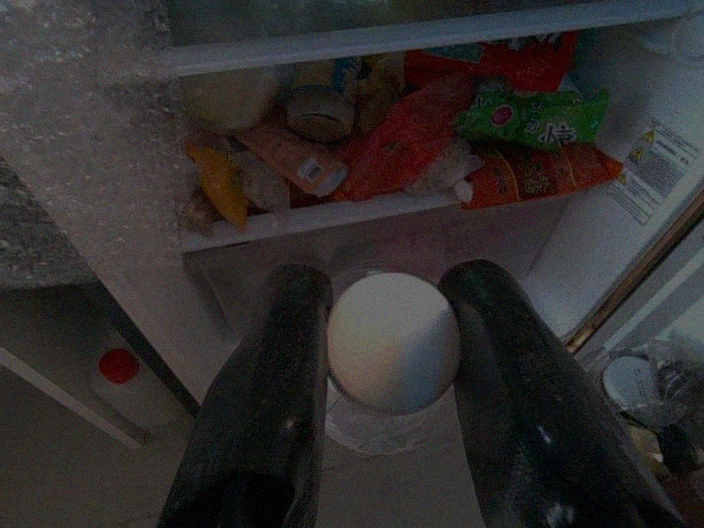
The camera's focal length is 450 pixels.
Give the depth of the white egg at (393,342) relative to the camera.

84 millimeters.

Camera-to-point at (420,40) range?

385 millimeters.

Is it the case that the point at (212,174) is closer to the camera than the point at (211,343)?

Yes.

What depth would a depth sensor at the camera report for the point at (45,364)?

514 millimeters.

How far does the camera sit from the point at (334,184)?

533 millimeters.

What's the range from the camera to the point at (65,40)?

200 millimeters.

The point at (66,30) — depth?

198 millimeters.

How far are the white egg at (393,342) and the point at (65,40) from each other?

214 millimeters.

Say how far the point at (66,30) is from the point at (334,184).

351 millimeters.

